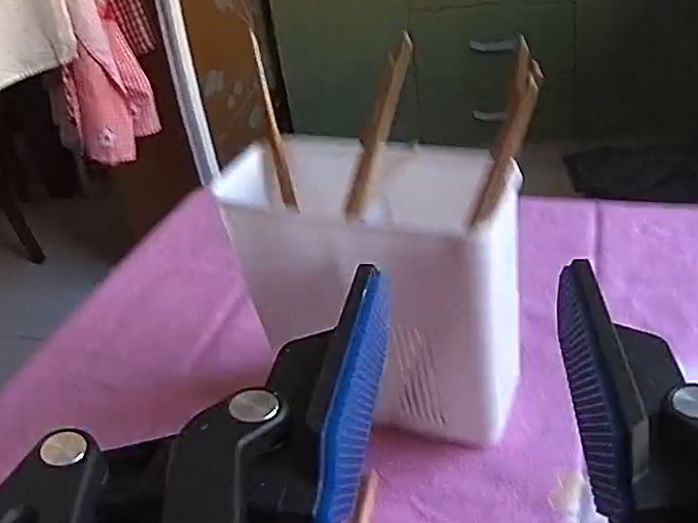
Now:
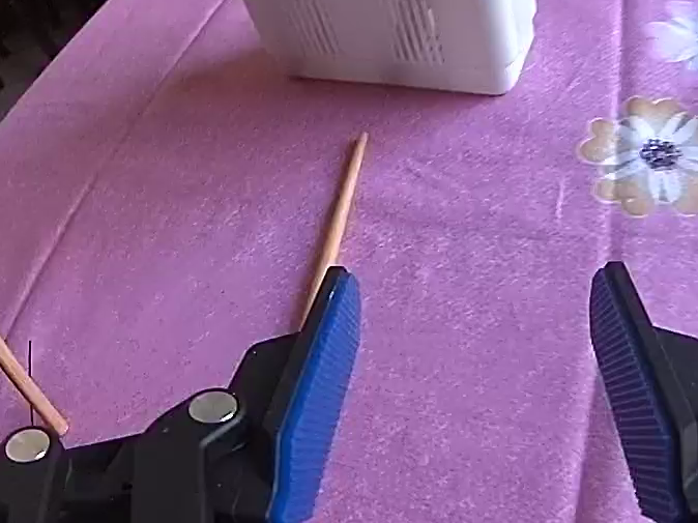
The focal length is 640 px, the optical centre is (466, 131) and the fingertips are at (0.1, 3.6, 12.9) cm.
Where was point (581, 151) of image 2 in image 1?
[551, 499]
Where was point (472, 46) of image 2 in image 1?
[469, 415]
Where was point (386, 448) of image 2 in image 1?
out of view
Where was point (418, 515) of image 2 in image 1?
out of view
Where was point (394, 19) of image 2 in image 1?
[405, 387]
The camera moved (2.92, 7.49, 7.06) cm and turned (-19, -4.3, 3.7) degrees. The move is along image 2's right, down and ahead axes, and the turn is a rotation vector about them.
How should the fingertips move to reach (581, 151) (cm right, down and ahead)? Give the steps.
Same point in image 1: (551, 499)
Lens distortion: too large to triangulate
Estimated depth ≈ 26.3 cm
Right of the camera = (x − centre x) × depth / focal length = (581 − 466) × 26.3 / 640 = 4.7 cm
Down from the camera = (y − centre y) × depth / focal length = (151 − 131) × 26.3 / 640 = 0.8 cm
From the fingertips = (right, down, depth) − fingertips = (4.7, 0.8, 26.3) − (0.1, 3.6, 12.9) = (4.6, -2.8, 13.4) cm
Would the fingertips close on that exact spot? no
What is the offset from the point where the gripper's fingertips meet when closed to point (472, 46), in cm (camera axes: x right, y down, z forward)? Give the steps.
Same point in image 1: (469, 415)
Lens distortion: too large to triangulate
Estimated depth ≈ 27.4 cm
Right of the camera = (x − centre x) × depth / focal length = (472 − 466) × 27.4 / 640 = 0.3 cm
Down from the camera = (y − centre y) × depth / focal length = (46 − 131) × 27.4 / 640 = -3.6 cm
From the fingertips = (right, down, depth) − fingertips = (0.3, -3.6, 27.4) − (0.1, 3.6, 12.9) = (0.2, -7.2, 14.5) cm
Would the fingertips close on that exact spot? no
